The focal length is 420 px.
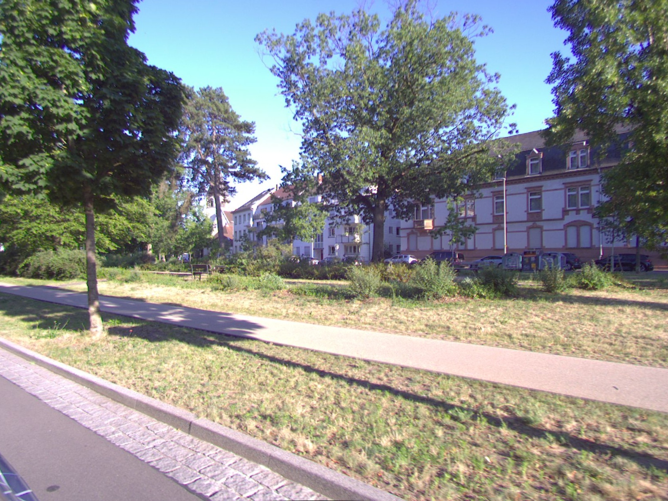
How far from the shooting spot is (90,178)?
667 centimetres

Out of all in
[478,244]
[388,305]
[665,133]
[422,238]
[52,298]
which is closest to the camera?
[388,305]

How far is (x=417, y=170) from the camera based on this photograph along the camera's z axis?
119 ft

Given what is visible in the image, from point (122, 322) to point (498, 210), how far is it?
147 feet

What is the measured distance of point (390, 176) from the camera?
34.4 meters

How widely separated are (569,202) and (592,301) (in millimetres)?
37314

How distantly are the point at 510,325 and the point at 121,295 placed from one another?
14.8 meters

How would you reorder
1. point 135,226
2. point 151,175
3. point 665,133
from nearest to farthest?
1. point 151,175
2. point 665,133
3. point 135,226

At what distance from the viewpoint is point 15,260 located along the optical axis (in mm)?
31915

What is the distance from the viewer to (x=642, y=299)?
1068 centimetres

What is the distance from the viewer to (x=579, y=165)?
41560 mm

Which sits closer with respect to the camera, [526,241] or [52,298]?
[52,298]

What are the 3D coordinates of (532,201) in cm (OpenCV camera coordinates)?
(2105, -503, 4501)

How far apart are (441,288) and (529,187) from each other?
39046mm

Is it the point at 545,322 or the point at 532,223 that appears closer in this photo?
the point at 545,322

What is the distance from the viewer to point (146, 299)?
1488cm

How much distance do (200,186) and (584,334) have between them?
1958 inches

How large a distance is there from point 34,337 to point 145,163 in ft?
12.4

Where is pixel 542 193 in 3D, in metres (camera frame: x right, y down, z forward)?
(21.47, -5.69, 43.70)

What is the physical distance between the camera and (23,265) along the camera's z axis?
28.7 metres

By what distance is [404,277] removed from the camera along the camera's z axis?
1806cm

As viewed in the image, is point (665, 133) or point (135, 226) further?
point (135, 226)

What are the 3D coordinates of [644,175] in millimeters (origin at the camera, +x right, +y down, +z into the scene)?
(11004, -2589, 15143)
